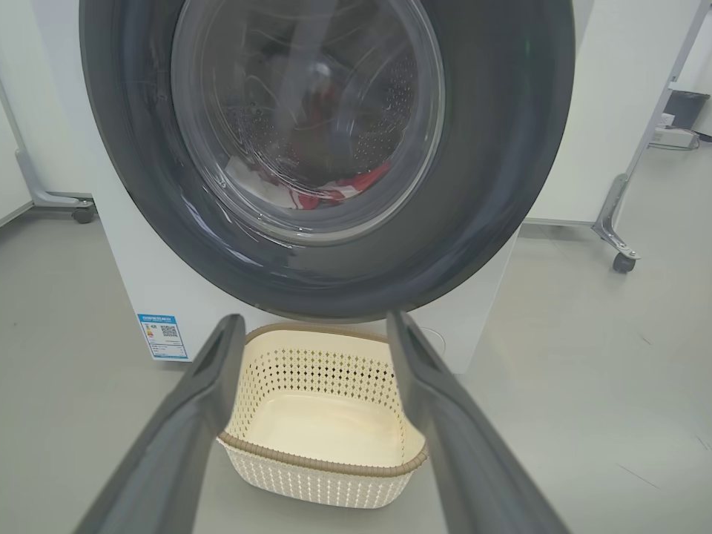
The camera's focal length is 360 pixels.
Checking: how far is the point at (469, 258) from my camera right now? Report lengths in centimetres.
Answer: 42.0
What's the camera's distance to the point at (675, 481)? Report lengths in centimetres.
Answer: 56.3
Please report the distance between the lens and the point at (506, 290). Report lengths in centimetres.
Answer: 95.4
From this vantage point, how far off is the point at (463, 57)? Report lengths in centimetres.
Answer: 37.1
